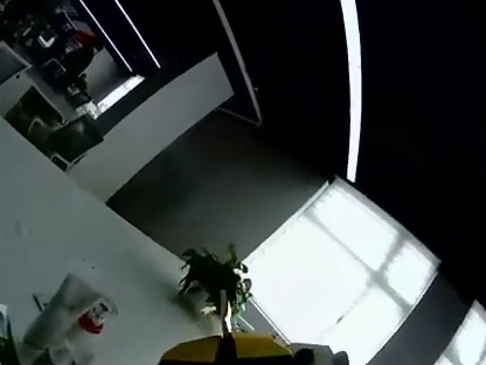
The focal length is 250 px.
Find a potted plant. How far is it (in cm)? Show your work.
Position in the image: (210, 273)
Opposite edges: (214, 313), (216, 255)
Size in the image = √((216 − 214)² + (313 − 255)²) = 58 px
True size ≈ 28.5 cm
Distance from the camera = focal length × true size / size in the image = 250 × 28.5 / 58 = 122.8 cm
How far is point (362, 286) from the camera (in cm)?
221.6
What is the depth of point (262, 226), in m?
2.877
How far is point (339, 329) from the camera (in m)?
2.107
